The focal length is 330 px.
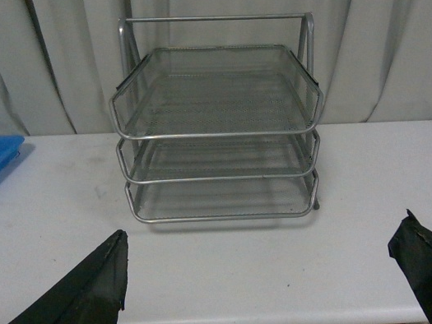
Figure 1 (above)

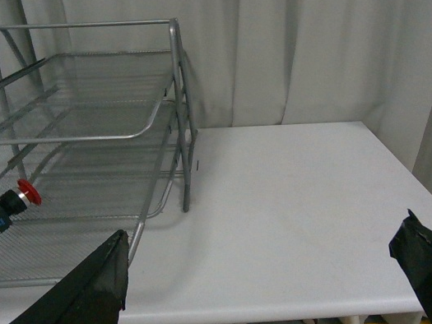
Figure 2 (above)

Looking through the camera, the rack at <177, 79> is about 470 millimeters away.
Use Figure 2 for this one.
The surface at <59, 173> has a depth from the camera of 608 millimeters.
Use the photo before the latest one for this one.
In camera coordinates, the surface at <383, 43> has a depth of 642 millimeters.
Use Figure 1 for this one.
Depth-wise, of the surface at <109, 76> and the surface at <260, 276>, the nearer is the surface at <260, 276>.
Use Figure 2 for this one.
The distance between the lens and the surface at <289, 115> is 737 millimeters.
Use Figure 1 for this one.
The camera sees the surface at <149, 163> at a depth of 610 millimeters.
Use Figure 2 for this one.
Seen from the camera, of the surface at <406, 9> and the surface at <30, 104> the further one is the surface at <406, 9>.
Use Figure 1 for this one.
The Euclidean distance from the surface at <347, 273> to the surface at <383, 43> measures 477 millimeters.
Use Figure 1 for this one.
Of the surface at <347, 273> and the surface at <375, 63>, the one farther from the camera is the surface at <375, 63>.
